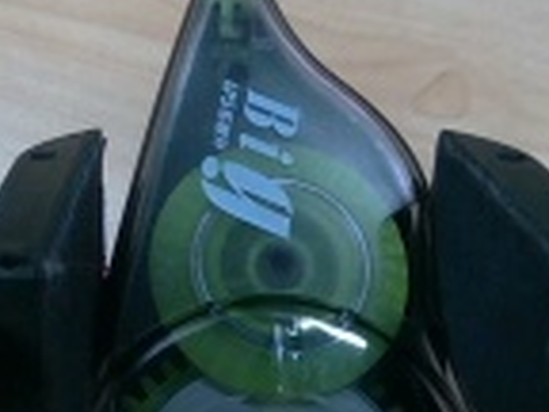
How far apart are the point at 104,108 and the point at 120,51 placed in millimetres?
17

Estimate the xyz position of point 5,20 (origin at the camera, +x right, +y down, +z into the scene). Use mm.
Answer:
(-65, -45, 192)

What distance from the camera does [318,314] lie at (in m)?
0.086

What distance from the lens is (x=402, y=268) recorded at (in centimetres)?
9.3

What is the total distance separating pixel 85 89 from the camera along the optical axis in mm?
184

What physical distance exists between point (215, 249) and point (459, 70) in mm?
122

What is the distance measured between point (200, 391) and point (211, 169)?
23 millimetres

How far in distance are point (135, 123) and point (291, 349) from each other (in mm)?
106

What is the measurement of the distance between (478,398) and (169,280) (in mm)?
34

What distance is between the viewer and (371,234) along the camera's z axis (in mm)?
91

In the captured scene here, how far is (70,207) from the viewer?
0.272ft

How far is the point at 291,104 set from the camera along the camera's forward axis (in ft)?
0.305

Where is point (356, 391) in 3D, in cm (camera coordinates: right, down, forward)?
(0.8, 1.8, 8.5)

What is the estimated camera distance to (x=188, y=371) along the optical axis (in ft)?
0.273

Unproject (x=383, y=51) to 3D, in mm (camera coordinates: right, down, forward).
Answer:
(25, -36, 194)

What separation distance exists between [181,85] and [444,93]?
107 mm

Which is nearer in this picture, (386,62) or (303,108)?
(303,108)

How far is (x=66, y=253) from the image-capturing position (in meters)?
0.078

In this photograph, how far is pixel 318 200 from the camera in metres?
0.090
